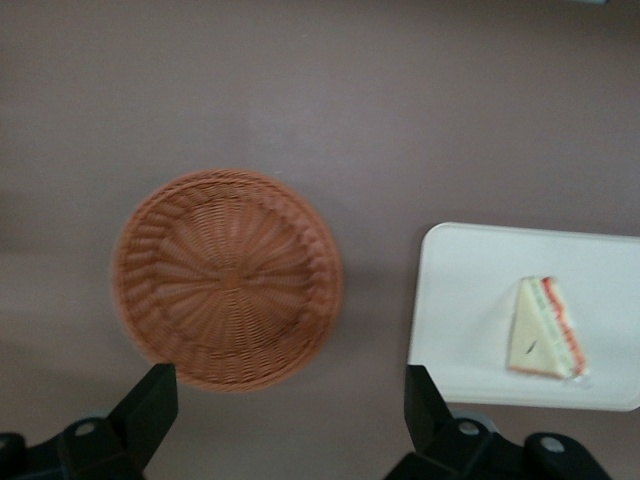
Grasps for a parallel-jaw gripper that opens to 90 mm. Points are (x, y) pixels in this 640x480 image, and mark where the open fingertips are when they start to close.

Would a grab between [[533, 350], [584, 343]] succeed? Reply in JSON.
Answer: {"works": true}

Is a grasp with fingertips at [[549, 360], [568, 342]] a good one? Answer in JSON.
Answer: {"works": false, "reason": "too_narrow"}

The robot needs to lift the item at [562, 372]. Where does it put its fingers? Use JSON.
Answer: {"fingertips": [[536, 376], [582, 326]]}

